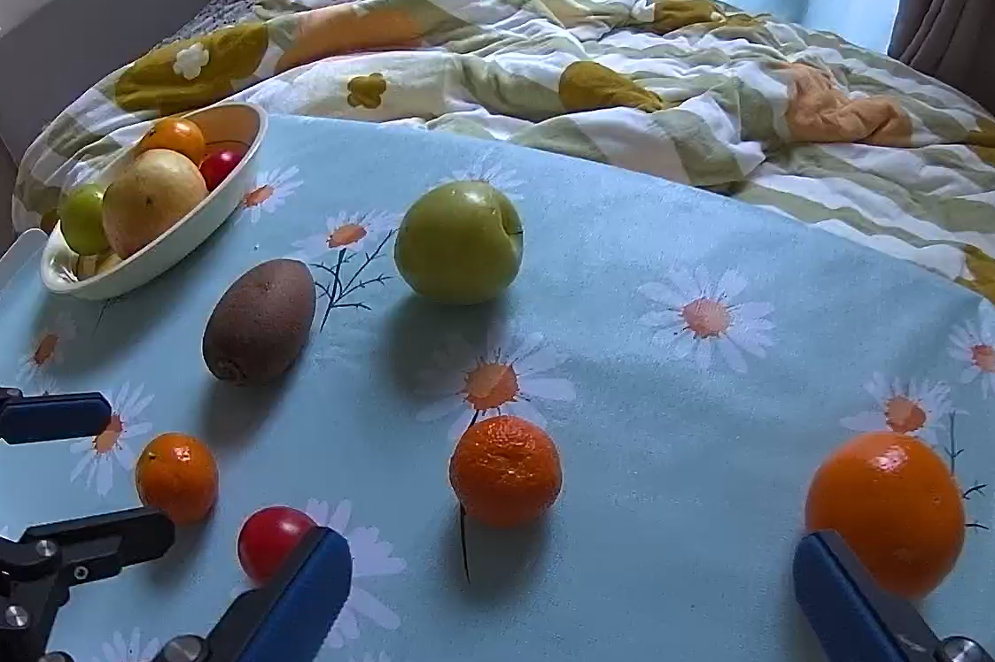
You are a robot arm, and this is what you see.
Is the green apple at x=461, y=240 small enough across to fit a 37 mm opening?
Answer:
no
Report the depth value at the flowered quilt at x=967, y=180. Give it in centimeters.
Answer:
~58.9 cm
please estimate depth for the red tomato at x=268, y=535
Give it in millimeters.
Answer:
~156 mm
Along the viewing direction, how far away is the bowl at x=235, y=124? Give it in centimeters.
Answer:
~32.6 cm
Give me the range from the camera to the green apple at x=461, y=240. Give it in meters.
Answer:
~0.206 m
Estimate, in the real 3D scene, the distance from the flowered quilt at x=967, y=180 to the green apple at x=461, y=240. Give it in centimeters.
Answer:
~76.5 cm
